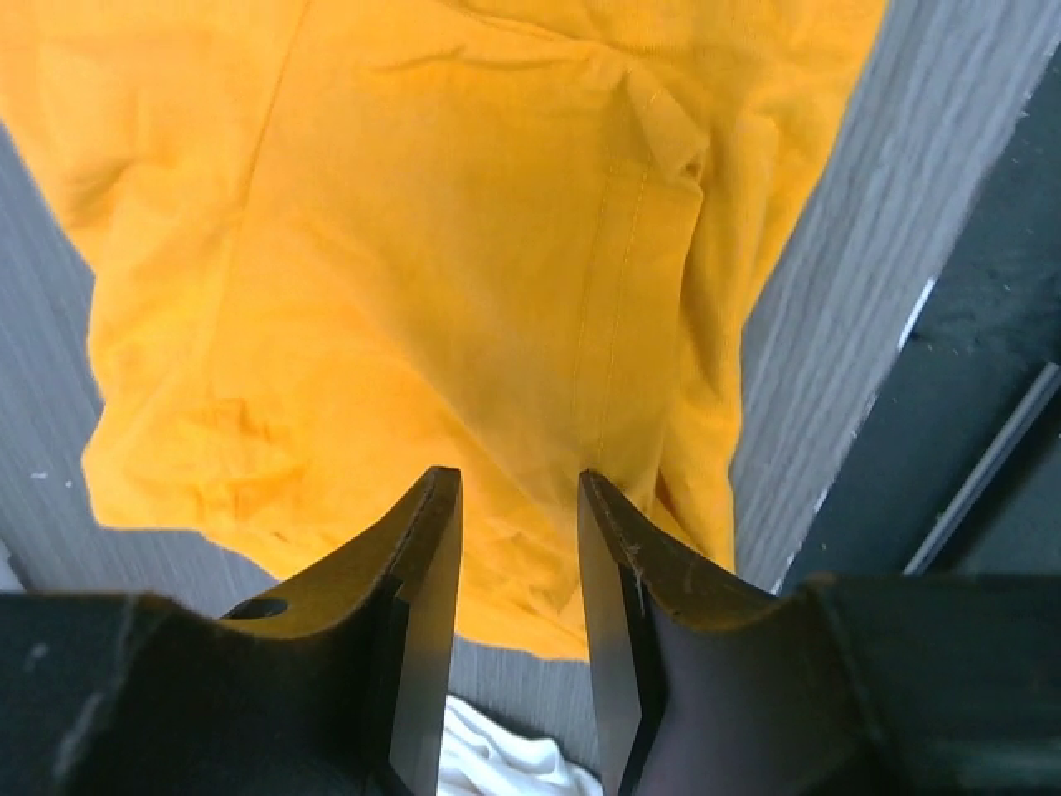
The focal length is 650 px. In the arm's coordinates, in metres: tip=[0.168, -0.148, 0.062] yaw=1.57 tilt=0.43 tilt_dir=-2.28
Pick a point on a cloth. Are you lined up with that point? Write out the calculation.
Cloth: at (392, 239)
Where the gripper would land: (548, 422)
Offset right in the image ≈ -0.043 m
Offset up in the image ≈ 0.041 m
Image right, in the arm's axes = (cos(yaw), sin(yaw)) = (cos(1.57), sin(1.57)) = (0.001, 1.000)
Image up, in the arm's axes = (-sin(yaw), cos(yaw)) = (-1.000, 0.001)
Move = offset right × image right + offset up × image up = -0.043 × (0.001, 1.000) + 0.041 × (-1.000, 0.001) = (-0.041, -0.043) m
Target = tip + move = (0.168, -0.148) + (-0.041, -0.043) = (0.127, -0.191) m
Length of the move = √((-0.041)² + (-0.043)²) = 0.059 m
Lined up (within 0.02 m)? 0.059 ≥ 0.02, so no
